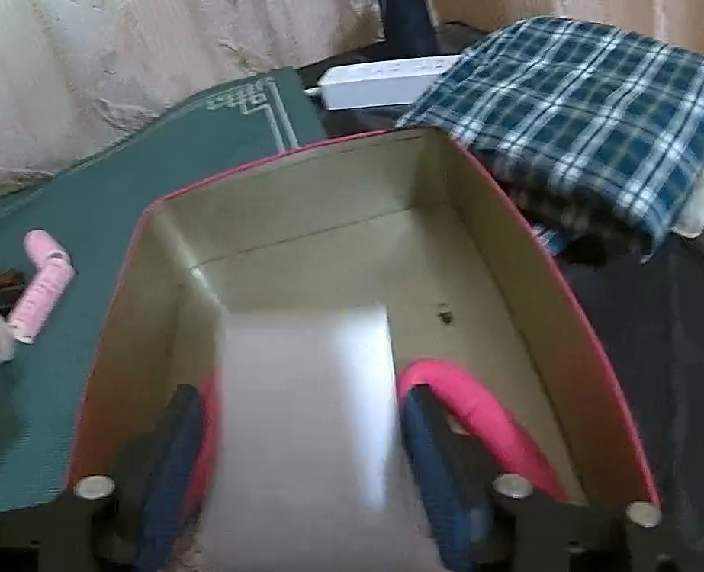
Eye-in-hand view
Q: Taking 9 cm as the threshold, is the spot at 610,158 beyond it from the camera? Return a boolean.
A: True
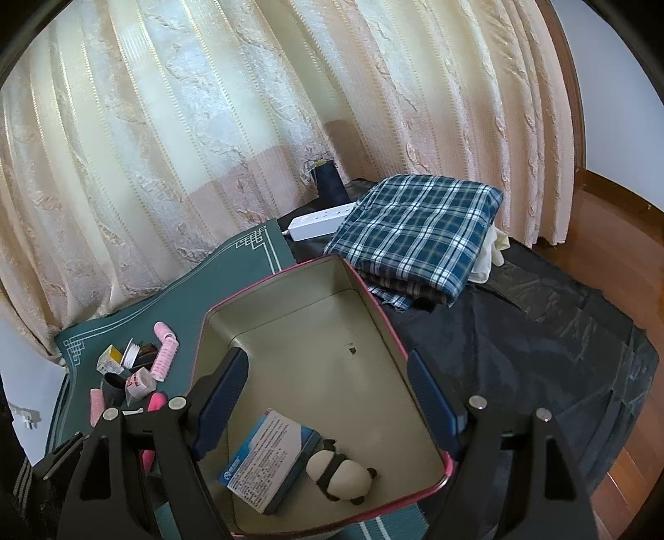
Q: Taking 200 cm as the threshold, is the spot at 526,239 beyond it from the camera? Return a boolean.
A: False
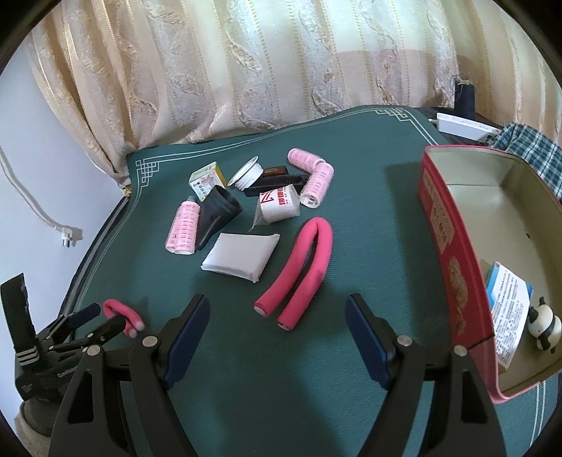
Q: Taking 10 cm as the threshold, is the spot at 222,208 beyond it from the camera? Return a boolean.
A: True
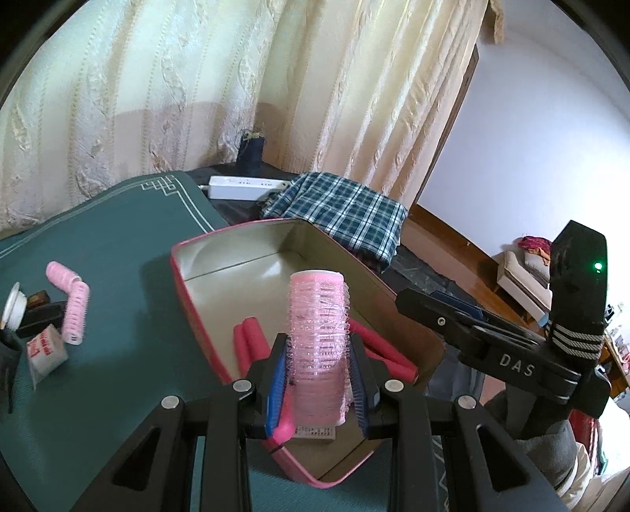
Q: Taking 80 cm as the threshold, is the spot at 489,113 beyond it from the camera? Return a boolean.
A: True
